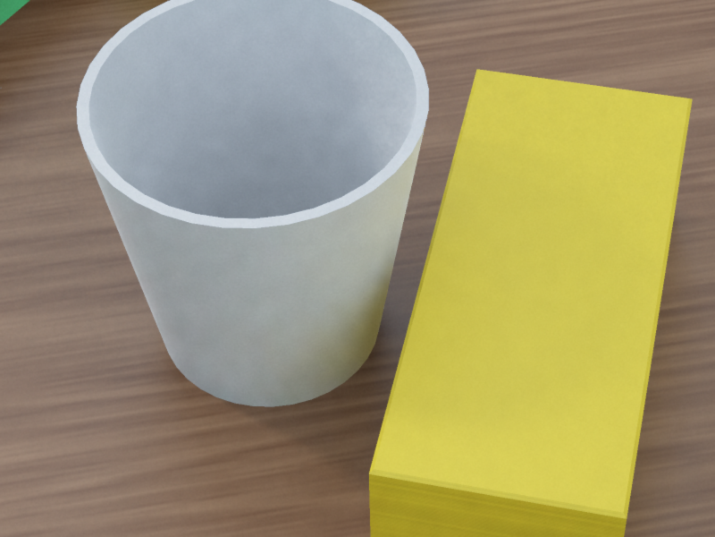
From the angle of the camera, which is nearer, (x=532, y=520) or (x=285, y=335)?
(x=532, y=520)

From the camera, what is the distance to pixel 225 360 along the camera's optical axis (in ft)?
1.63

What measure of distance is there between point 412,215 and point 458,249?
0.236 ft

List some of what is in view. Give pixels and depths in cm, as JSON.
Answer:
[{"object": "block", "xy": [534, 317], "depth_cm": 47.4}]

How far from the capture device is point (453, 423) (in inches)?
17.85

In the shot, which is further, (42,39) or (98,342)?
(42,39)

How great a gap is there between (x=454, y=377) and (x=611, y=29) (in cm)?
19.1

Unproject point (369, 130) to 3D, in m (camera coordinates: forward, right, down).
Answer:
(0.508, 0.003, -0.037)

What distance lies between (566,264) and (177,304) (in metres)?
0.10

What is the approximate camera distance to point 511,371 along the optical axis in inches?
18.24

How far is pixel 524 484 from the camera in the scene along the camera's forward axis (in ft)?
1.45

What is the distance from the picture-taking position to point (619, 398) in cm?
45.7

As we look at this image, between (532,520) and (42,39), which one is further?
(42,39)

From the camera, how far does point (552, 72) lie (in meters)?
0.60

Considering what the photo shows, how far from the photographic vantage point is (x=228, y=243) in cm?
44.8

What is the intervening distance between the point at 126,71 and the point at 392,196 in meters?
0.08

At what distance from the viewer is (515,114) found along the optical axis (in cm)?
52.2

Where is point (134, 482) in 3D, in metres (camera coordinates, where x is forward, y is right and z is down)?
(0.499, -0.059, 0.056)
